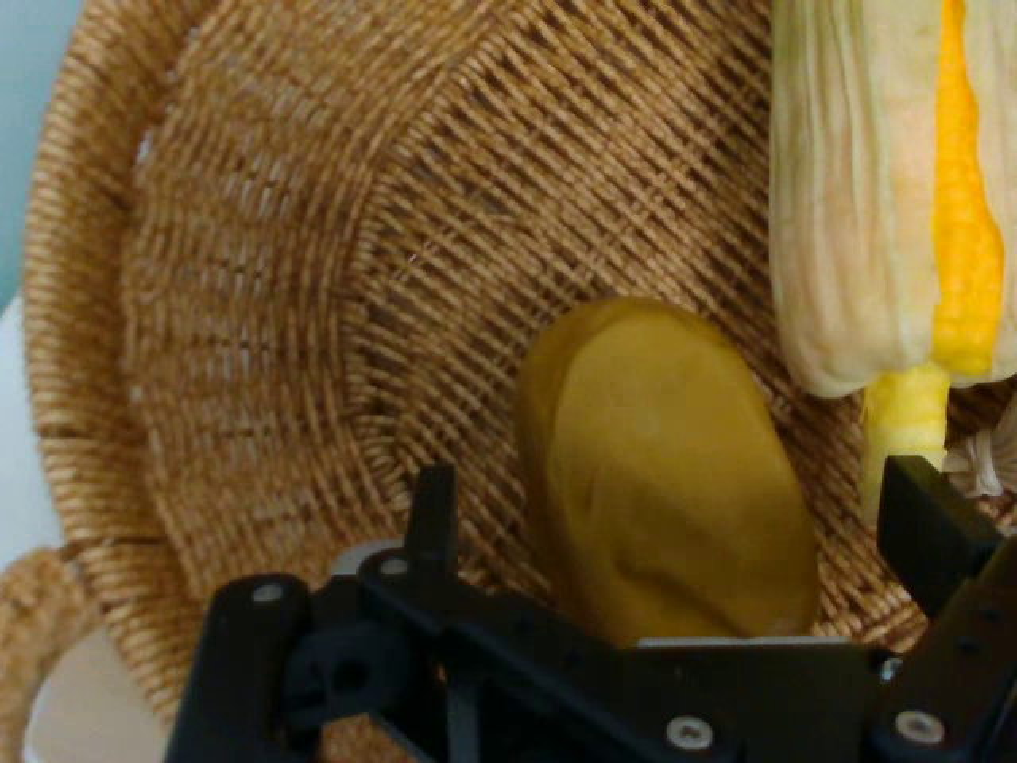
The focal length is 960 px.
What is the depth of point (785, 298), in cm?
21.4
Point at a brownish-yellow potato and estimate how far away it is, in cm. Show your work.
Position in the image: (668, 479)
Endpoints: (526, 490), (786, 456)
Apparent span = sqrt((786 - 526)**2 + (490 - 456)**2) = 262 px
Actual span ~ 5.5 cm
Depth = focal length * actual span / apparent span = 960 * 5.5 / 262 = 20.2 cm
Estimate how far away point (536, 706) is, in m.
0.108
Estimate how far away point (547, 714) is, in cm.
10.7
